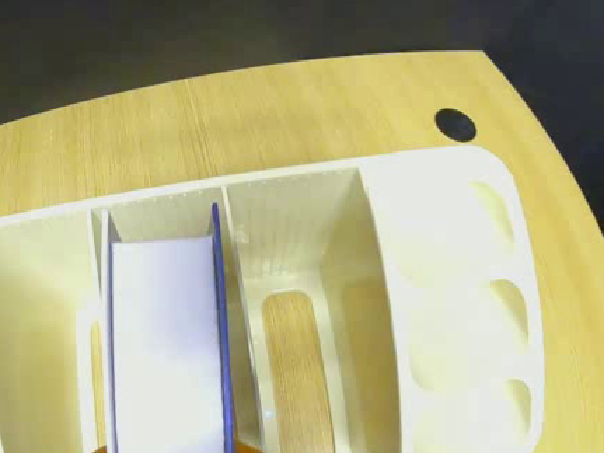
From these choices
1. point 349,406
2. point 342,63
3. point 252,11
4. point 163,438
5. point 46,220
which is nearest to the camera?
point 163,438

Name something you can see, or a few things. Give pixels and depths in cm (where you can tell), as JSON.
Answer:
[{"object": "book", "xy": [170, 422], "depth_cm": 11.2}, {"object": "bookshelf", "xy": [449, 310]}]

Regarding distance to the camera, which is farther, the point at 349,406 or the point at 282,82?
the point at 282,82

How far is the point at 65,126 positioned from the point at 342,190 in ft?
1.229

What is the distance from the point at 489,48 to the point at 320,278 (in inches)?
18.87

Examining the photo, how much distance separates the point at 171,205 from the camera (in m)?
0.248

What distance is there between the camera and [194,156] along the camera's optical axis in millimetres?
479

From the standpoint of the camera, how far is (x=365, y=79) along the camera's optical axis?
0.549 meters

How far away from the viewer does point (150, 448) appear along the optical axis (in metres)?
0.107

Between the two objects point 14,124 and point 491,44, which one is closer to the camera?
point 14,124

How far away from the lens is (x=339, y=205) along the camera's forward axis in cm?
30.0

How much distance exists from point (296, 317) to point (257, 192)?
0.565ft

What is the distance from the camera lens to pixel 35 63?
413mm

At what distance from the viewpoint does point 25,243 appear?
24.3cm

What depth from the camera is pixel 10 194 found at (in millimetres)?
441

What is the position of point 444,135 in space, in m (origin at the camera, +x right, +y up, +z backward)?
(0.172, 0.122, -0.518)

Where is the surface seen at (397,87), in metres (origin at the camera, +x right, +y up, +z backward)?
(0.128, 0.193, -0.548)

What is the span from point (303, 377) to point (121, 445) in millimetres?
281
